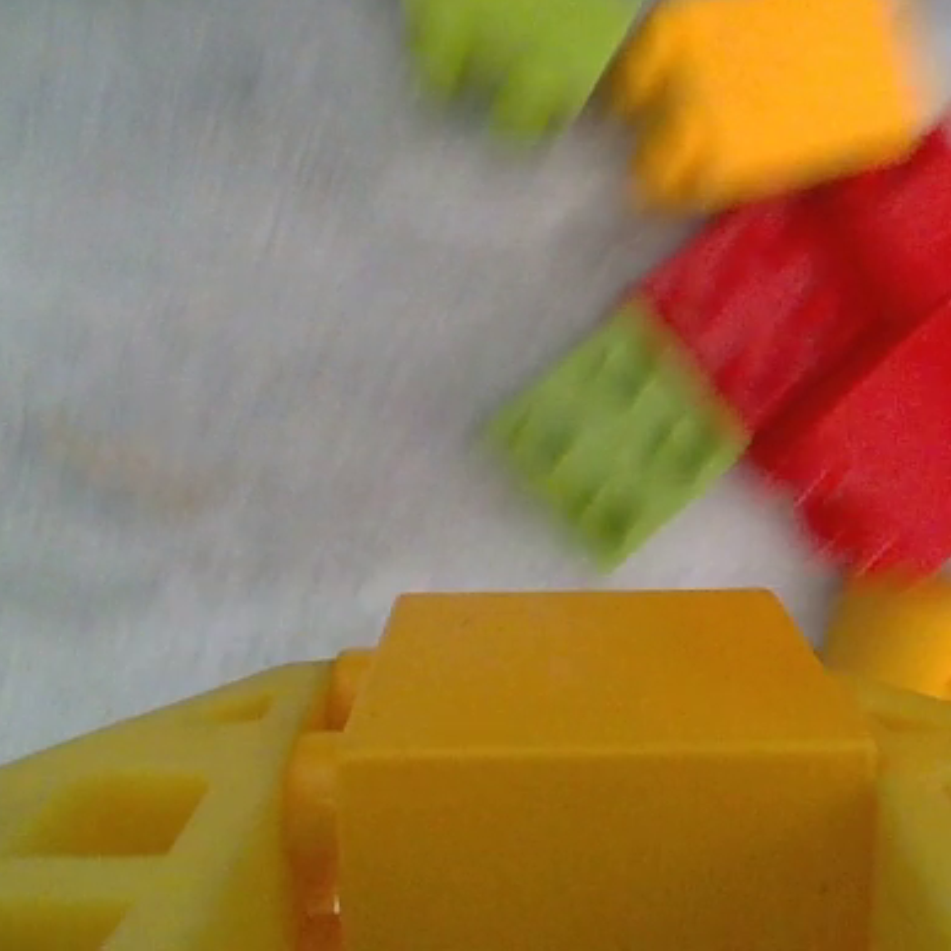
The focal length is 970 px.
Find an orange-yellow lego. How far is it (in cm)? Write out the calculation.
Pixel: (775, 77)
Opposite edges: (617, 107), (917, 43)
Size in pixels = √((917 − 617)² + (107 − 43)²) = 307 px
Physical size ≈ 4.9 cm
Depth = focal length × physical size / size in pixels = 970 × 4.9 / 307 = 15.5 cm
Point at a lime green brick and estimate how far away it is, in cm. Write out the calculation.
Pixel: (622, 436)
Opposite edges: (544, 499), (695, 374)
Size in pixels = √((695 − 544)² + (499 − 374)²) = 196 px
Physical size ≈ 3.2 cm
Depth = focal length × physical size / size in pixels = 970 × 3.2 / 196 = 15.8 cm
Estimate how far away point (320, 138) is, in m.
0.169
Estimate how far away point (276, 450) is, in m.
0.166
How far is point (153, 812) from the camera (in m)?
0.071
